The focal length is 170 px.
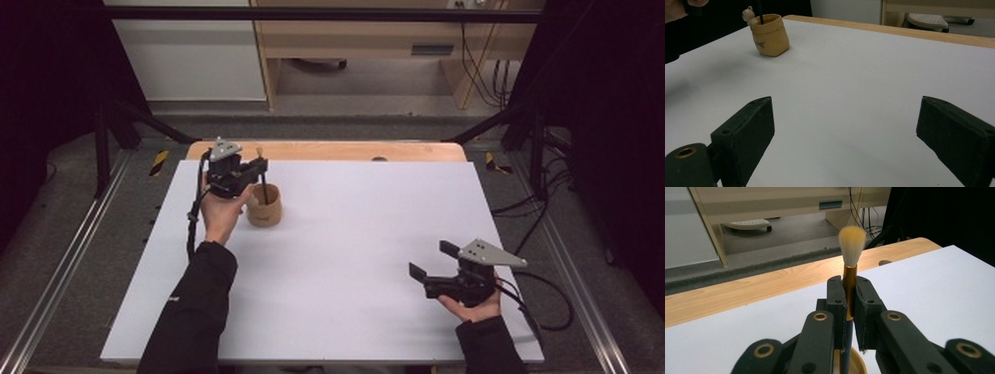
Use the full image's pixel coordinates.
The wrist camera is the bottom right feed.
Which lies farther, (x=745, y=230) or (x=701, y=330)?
(x=745, y=230)

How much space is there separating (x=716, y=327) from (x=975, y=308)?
0.47 m

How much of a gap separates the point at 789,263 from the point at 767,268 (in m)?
0.17

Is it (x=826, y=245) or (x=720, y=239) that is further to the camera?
(x=826, y=245)

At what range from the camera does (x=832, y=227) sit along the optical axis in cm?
190.5

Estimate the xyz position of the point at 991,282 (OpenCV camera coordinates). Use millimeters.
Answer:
(384, 5, 396)

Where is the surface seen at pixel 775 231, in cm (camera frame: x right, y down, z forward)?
(-54.4, -49.2, 171.2)

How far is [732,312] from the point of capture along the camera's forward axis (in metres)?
0.28

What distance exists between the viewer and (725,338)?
24.3 centimetres

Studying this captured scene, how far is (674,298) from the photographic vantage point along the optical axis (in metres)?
0.31

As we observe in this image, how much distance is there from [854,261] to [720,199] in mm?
1268

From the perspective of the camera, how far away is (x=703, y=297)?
0.32m

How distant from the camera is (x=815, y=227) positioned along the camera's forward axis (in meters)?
1.85

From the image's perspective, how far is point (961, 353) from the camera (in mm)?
53

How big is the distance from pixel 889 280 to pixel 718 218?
119.4 centimetres

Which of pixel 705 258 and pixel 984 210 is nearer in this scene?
pixel 984 210

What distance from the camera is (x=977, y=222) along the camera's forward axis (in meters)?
1.00
